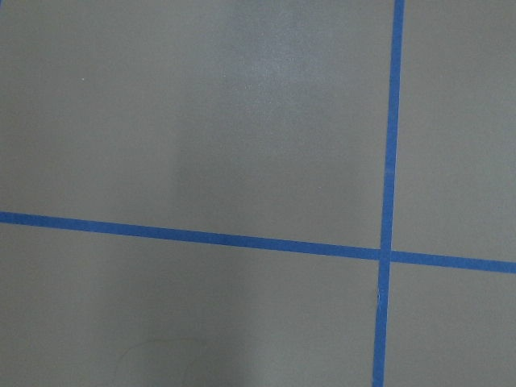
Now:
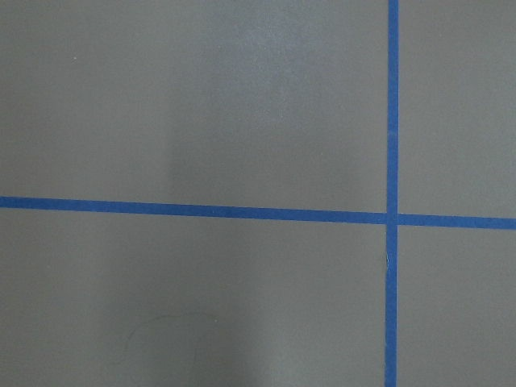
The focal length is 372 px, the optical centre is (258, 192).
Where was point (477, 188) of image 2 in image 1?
[470, 229]
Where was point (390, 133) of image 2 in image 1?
[388, 170]
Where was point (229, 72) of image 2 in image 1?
[233, 101]
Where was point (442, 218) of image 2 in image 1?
[434, 257]
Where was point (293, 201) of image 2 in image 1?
[288, 232]
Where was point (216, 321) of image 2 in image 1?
[206, 347]
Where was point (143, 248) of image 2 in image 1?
[139, 271]
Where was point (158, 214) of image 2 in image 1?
[155, 237]
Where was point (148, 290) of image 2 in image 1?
[141, 313]
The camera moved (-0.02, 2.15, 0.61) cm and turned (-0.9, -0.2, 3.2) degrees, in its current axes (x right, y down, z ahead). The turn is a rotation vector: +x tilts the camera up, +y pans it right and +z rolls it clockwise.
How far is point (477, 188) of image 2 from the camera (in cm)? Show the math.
In image 1: (470, 229)
Lens distortion: small
Without the rotation = (470, 229) rotated by (0.9, 0.2, -3.2) degrees = (473, 211)
Shift in y = 211 - 188 = 23 px
Pixels from centre = 211 - 192 = 19 px
Depth = (focal length × move down - pixels from centre × move ahead) / shift = (372 × 2.15 - 19 × 0.61) / 23 = (799.8 - 11.59) / 23 = 788.21 / 23 = 34.3 cm
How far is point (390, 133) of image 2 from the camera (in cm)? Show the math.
In image 1: (388, 170)
Lens distortion: small
Without the rotation = (388, 170) rotated by (0.9, 0.2, -3.2) degrees = (388, 157)
Shift in y = 157 - 133 = 24 px
Pixels from centre = 157 - 192 = -35 px
Depth = (focal length × move down - pixels from centre × move ahead) / shift = (372 × 2.15 - (-35) × 0.61) / 24 = (799.8 - (-21.35)) / 24 = 821.15 / 24 = 34.2 cm
